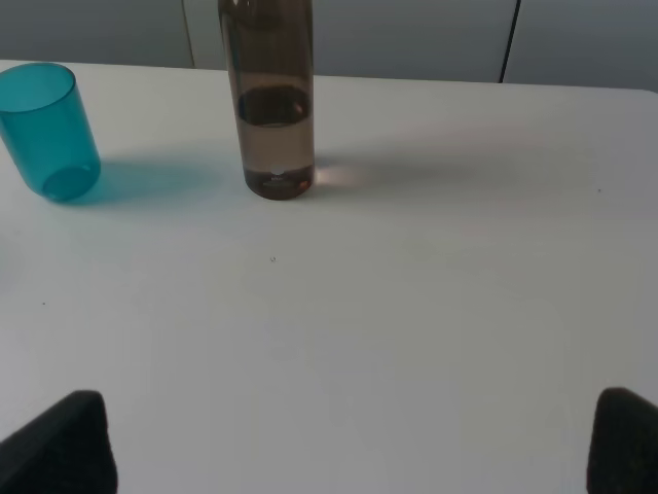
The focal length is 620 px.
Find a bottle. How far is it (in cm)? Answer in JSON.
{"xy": [265, 33], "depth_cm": 41.8}
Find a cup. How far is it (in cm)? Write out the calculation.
Position in the image: (44, 126)
Edge pixels: (25, 65), (66, 200)
Size in the image = √((66 − 25)² + (200 − 65)²) = 141 px
Actual size ≈ 11.0 cm
Distance = focal length × actual size ÷ size in the image = 620 × 11.0 ÷ 141 = 48.4 cm
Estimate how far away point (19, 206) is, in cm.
52.7
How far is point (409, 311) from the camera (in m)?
0.452
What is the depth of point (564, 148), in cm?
58.1
